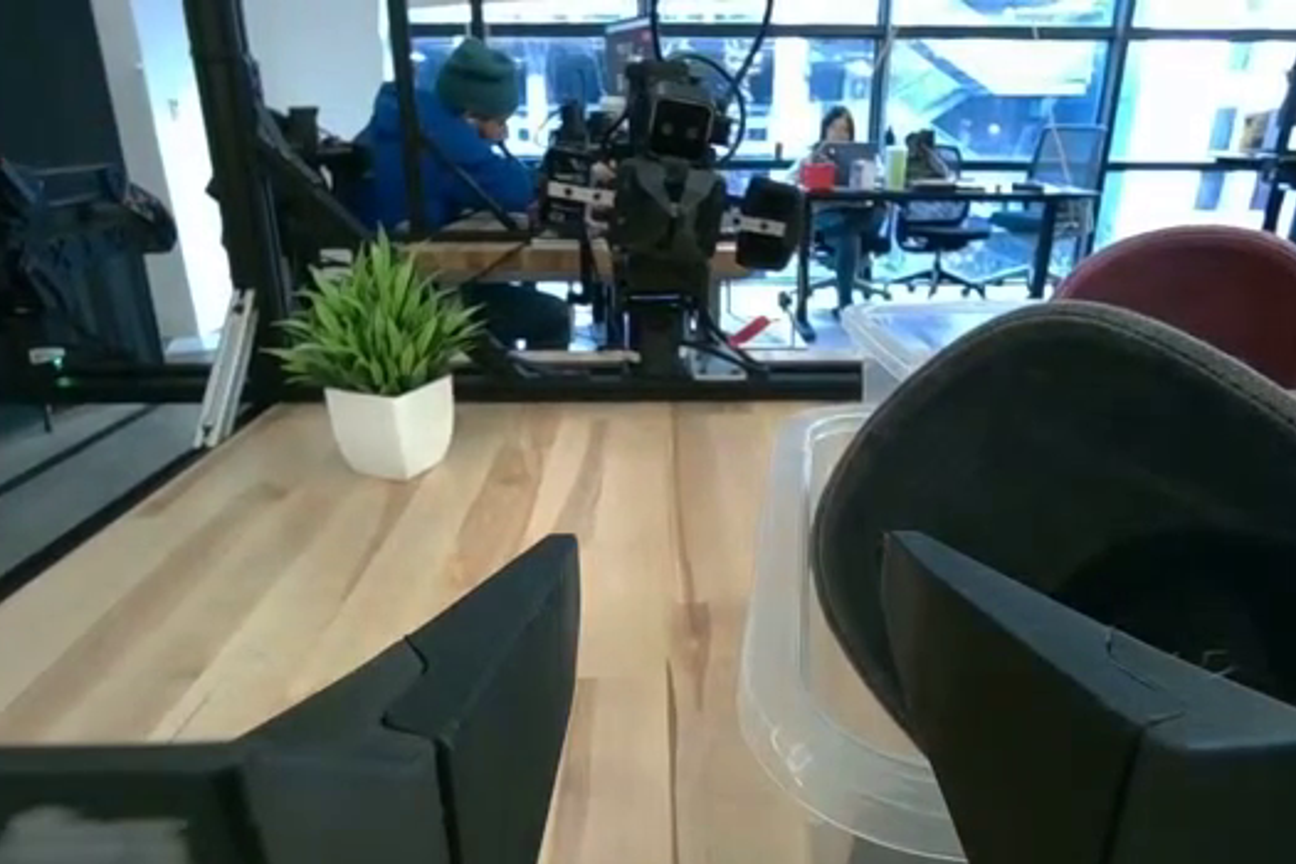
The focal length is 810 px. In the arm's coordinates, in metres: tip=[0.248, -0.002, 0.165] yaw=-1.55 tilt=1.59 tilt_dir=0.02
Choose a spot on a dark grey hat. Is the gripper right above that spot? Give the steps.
Dark grey hat: pixel (1121, 470)
Going straight down, the gripper lands: below the picture
Error right in the picture ≈ 0.093 m
Error up in the picture ≈ 0.074 m
Picture right, in the arm's axes = (cos(yaw), sin(yaw)) = (cos(-1.55), sin(-1.55)) = (0.021, -1.000)
Picture up, in the arm's axes = (-sin(yaw), cos(yaw)) = (1.000, 0.021)
Move = error right · picture right + error up · picture up = 0.093 · (0.021, -1.000) + 0.074 · (1.000, 0.021) = (0.076, -0.091) m
Goal = tip + move = (0.248, -0.002) + (0.076, -0.091) = (0.324, -0.093) m
Length of the move = √(0.076² + (-0.091)²) = 0.119 m
Lined up (within 0.02 m)? 0.119 ≥ 0.02, so no
